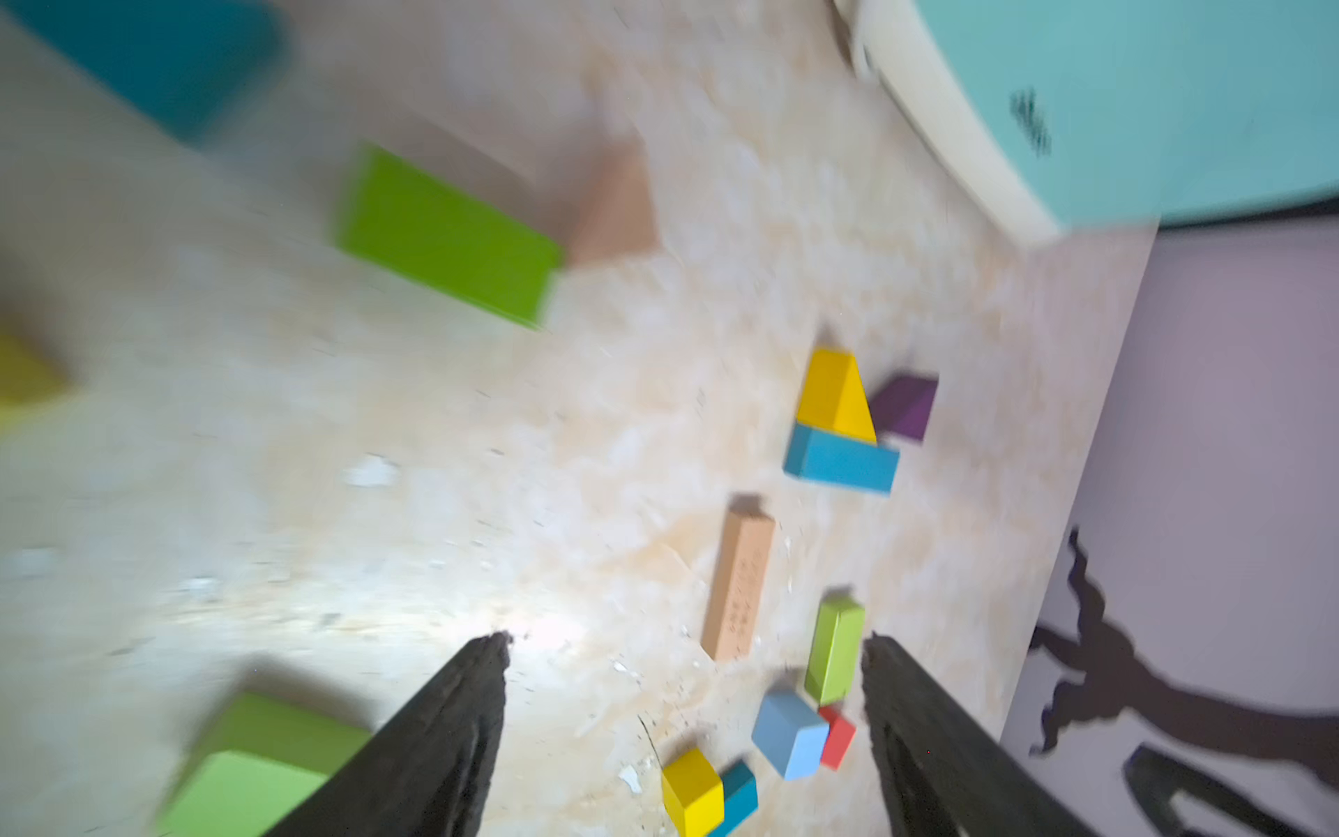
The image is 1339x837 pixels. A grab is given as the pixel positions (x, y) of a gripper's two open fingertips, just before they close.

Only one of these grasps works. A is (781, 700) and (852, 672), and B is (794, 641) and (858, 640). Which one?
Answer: B

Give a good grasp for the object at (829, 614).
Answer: [[792, 655], [861, 635]]

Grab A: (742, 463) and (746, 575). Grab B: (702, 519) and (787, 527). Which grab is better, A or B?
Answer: B

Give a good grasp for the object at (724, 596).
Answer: [[697, 572], [762, 606]]

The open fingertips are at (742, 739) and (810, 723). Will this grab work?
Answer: Yes

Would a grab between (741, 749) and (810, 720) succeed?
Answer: Yes

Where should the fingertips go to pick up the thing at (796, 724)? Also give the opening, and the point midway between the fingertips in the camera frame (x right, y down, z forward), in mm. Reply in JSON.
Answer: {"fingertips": [[755, 708], [815, 697]], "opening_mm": 56, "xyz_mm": [73, 182, 301]}

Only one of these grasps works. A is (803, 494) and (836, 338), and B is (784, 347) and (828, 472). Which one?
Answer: A

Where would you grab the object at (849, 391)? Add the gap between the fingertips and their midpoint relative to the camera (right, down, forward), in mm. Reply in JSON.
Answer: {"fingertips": [[814, 493], [835, 339]], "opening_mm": 88, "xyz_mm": [90, 9, 278]}

